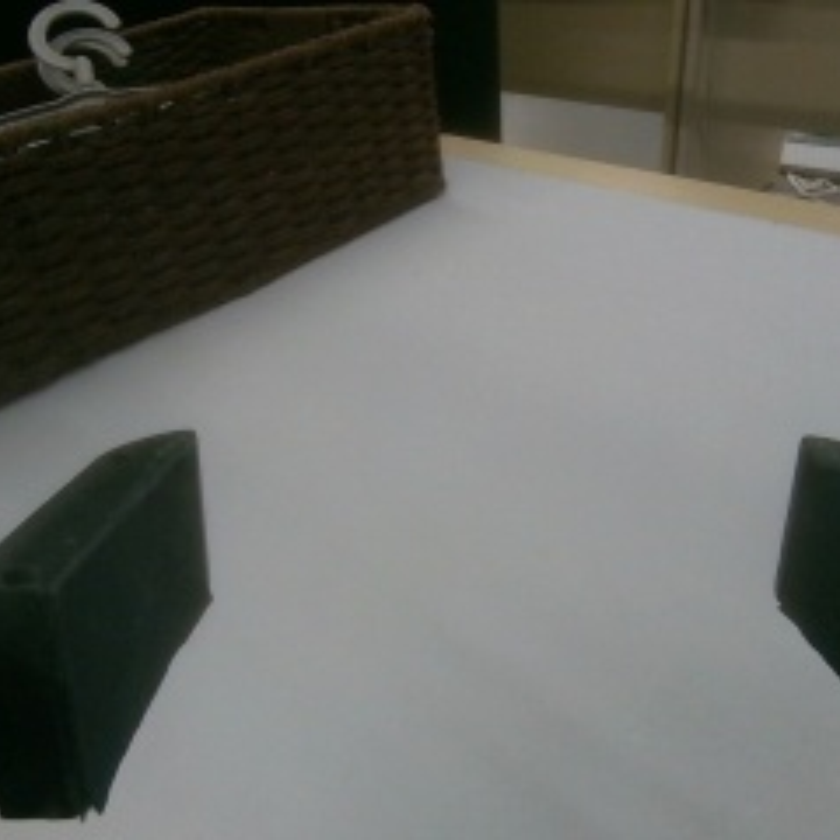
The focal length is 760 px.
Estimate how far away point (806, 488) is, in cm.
9.3
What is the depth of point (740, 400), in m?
0.32
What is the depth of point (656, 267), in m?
0.43
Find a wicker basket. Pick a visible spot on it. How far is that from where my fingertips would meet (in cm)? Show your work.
Where the fingertips would meet: pixel (482, 464), depth ≈ 11.2 cm
Wicker basket: pixel (5, 253), depth ≈ 35.4 cm
Ahead = object depth - fingertip depth = 35.4 - 11.2 = 24.2 cm
Right of the fingertips ≈ -20.4 cm
Down from the fingertips ≈ -8.4 cm
Total distance = sqrt(ahead^2 + right^2 + down^2) = sqrt(24.2^2 + (-20.4)^2 + (-8.4)^2) = 32.7 cm
